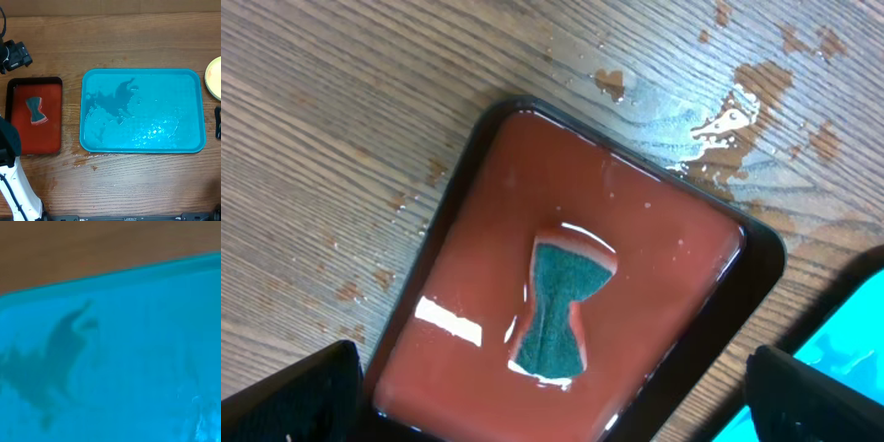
1. Can you tell how far the point at (x=48, y=369) is from the camera? Give it in cm. Leave out the unit.
49.9
2. Tell me the distance from the viewpoint to the point at (x=44, y=239). Give it in cm. Leave out the unit.
60.4
3. How far would I have to move to get from the point at (x=92, y=397) to the tray at (x=123, y=391) in a straight line? Give it in cm. Leave out the unit.
4.2
